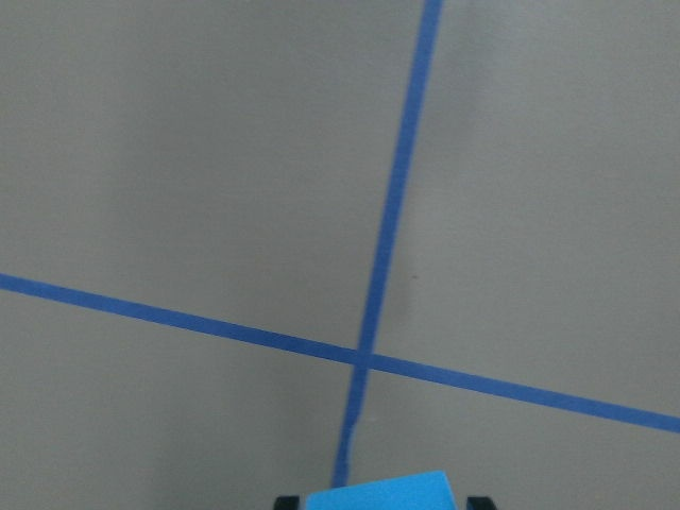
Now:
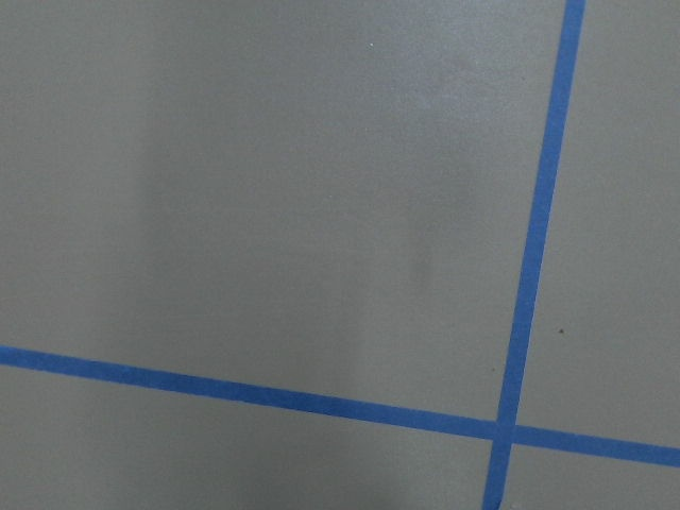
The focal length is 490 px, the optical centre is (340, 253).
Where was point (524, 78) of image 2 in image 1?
[398, 43]
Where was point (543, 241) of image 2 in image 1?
[407, 198]
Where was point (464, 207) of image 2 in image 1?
[338, 164]
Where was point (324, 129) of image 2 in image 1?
[215, 86]
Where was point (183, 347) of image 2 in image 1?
[96, 273]
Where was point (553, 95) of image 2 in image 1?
[424, 61]
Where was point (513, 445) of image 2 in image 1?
[370, 370]
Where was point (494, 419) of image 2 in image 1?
[355, 348]
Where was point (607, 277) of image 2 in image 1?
[462, 233]
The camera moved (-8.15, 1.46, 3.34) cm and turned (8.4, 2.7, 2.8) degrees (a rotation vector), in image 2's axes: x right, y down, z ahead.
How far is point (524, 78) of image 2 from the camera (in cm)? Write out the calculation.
In image 1: (398, 43)
Lens distortion: small
Corrected for the turn = (398, 43) rotated by (-8.4, -2.7, -2.8) degrees = (364, 122)
Parallax in x = 364 − 524 = -160 px
Pixels from centre = 364 − 340 = 24 px
Depth = (focal length × move right − pixels from centre × move ahead) ÷ parallax = (490 × (-8.15) − 24 × 3.34) ÷ (-160) = (-3993.5 − 80.16) ÷ (-160) = -4073.66 ÷ (-160) = 25.5 cm
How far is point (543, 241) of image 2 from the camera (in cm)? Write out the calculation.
In image 1: (407, 198)
Lens distortion: small
Corrected for the turn = (407, 198) rotated by (-8.4, -2.7, -2.8) degrees = (382, 268)
Parallax in x = 382 − 543 = -161 px
Pixels from centre = 382 − 340 = 42 px
Depth = (focal length × move right − pixels from centre × move ahead) ÷ parallax = (490 × (-8.15) − 42 × 3.34) ÷ (-161) = (-3993.5 − 140.28) ÷ (-161) = -4133.78 ÷ (-161) = 25.7 cm
